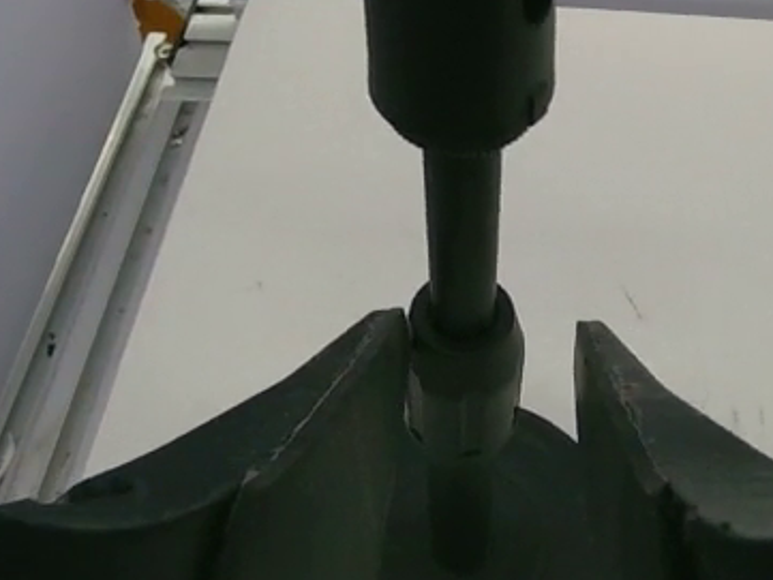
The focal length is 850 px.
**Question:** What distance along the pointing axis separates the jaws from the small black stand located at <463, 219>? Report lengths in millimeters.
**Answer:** ~5 mm.

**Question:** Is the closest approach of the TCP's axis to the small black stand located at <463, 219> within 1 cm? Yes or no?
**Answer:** No.

